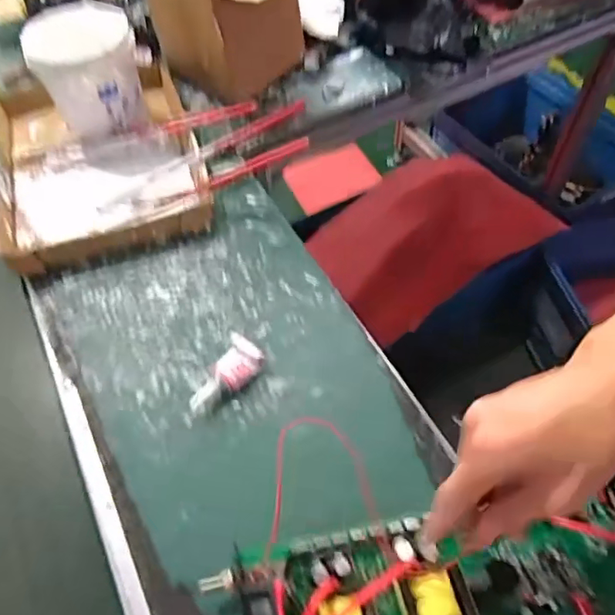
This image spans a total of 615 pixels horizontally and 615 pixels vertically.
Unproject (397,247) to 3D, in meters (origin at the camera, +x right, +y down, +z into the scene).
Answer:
(0.210, -0.139, 1.231)

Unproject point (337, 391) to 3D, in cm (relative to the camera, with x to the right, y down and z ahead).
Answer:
(2.7, 7.8, 46.9)

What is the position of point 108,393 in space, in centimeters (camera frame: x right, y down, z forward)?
(-18.3, 8.0, 46.1)

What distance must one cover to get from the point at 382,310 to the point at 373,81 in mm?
573

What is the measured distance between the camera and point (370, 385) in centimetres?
47.6

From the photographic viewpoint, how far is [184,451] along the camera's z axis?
433mm

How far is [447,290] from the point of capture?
1212 mm

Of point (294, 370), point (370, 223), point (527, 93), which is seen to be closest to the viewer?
point (294, 370)

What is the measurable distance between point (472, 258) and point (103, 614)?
103.8 cm

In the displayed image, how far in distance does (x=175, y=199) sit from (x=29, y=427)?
0.974 ft

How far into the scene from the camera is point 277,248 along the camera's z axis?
57.4 cm

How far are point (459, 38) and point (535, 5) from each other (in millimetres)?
184

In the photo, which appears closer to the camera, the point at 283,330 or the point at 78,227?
the point at 283,330

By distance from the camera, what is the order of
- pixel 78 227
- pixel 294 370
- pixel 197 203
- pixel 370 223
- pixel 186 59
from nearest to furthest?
pixel 294 370 < pixel 197 203 < pixel 78 227 < pixel 186 59 < pixel 370 223

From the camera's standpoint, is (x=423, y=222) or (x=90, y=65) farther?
(x=423, y=222)

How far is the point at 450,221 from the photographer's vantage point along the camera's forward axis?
1237 millimetres

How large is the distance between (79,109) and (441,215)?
0.85m

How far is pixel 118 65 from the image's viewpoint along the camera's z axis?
596 millimetres

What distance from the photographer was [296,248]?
575 mm

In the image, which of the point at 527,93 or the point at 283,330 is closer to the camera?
the point at 283,330

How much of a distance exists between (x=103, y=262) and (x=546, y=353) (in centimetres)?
104.6

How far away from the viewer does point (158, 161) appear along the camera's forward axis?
650 mm

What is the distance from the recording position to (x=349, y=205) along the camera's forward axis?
4.108ft
